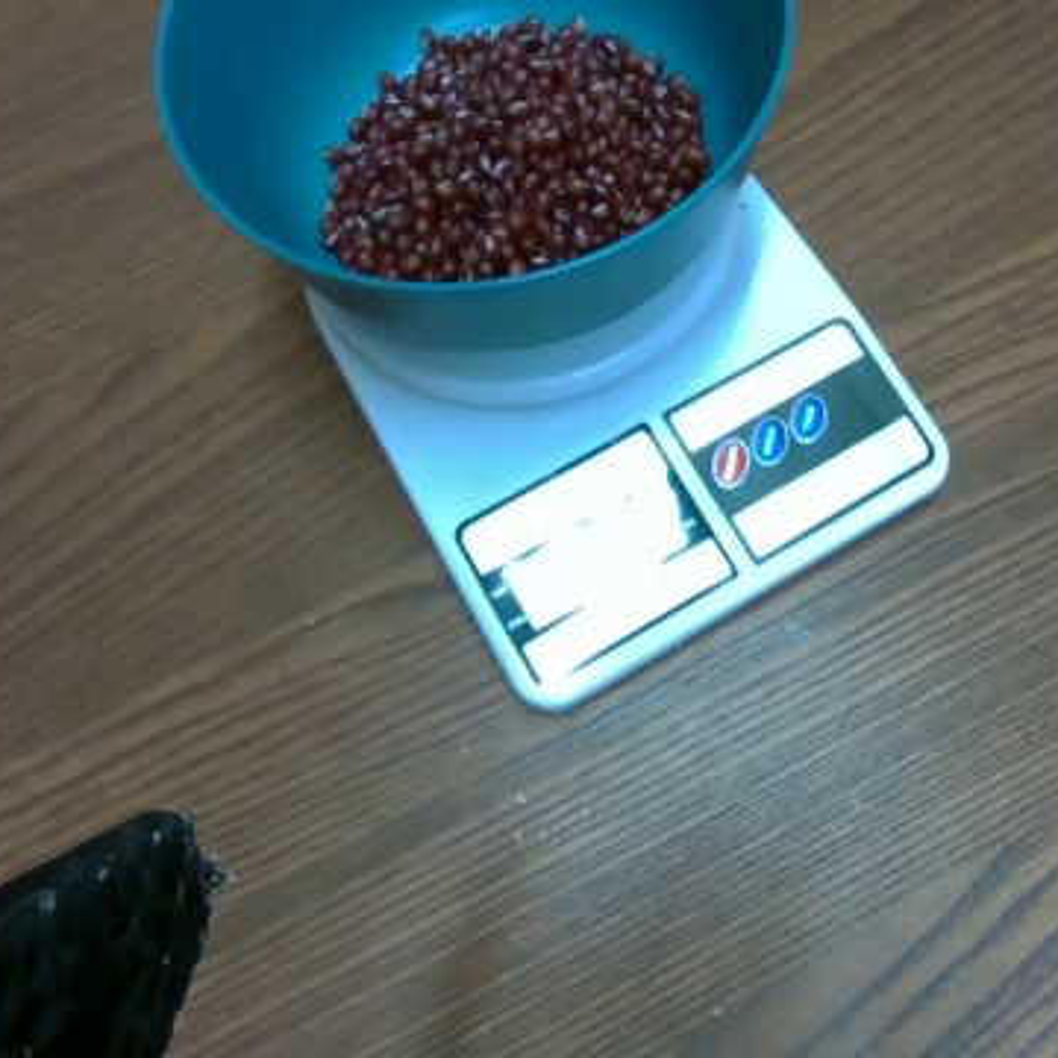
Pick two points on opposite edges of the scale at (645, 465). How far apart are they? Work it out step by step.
True span ≈ 15.0 cm
Edges: (422, 512), (827, 274)
Apparent span = √((827 − 422)² + (512 − 274)²) = 470 px
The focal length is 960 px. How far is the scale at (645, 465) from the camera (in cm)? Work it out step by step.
Depth = focal length × true span / apparent span = 960 × 15.0 / 470 = 30.6 cm
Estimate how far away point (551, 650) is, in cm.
28.0
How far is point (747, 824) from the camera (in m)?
0.278
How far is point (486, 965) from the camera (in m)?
0.267
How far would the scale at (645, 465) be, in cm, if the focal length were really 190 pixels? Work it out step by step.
Depth = focal length × true span / apparent span = 190 × 15.0 / 470 = 6.1 cm
